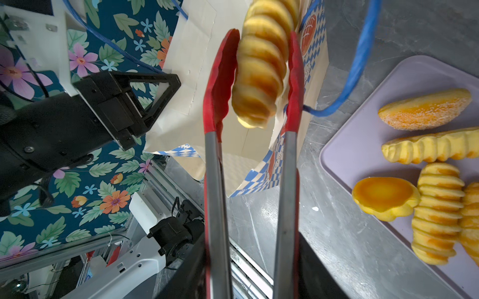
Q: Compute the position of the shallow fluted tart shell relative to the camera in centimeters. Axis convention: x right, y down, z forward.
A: (22.3, 8.4, 28.2)
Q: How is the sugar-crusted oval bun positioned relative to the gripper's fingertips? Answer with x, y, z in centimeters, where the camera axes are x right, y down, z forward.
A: (27.5, -10.3, 16.9)
